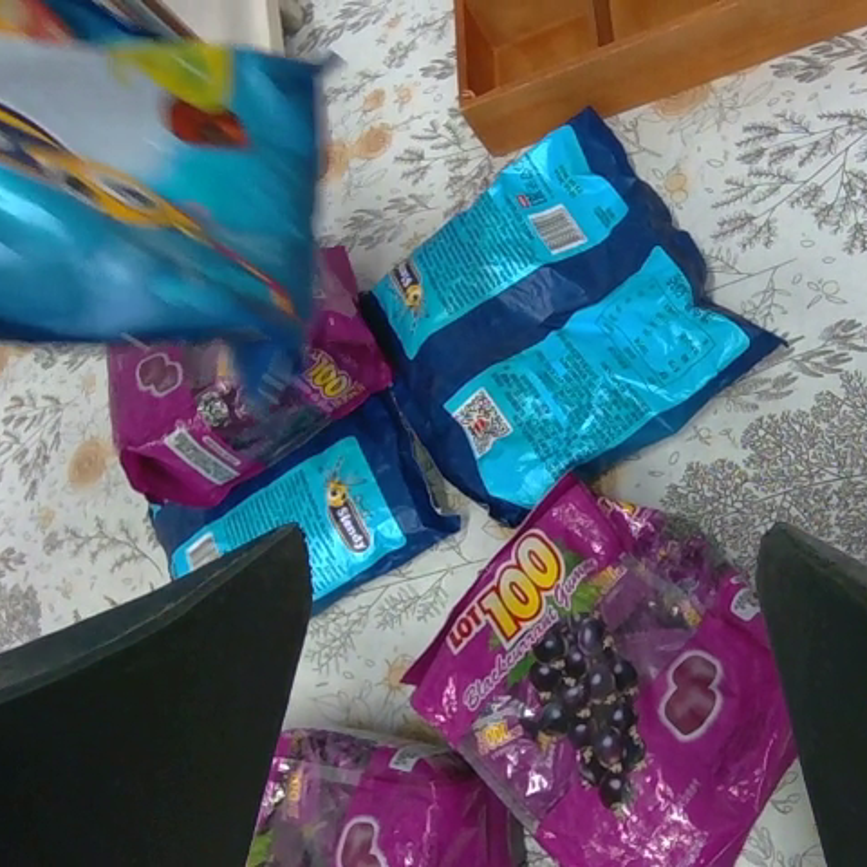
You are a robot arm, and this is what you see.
Imagine arms parked at each side of the frame. Which arm, right or left, would need to stretch less to reach the purple bag at [595, 678]?
Options: left | right
right
Which side of the frame, left or right, holds the purple bag at [595, 678]?
Options: left | right
right
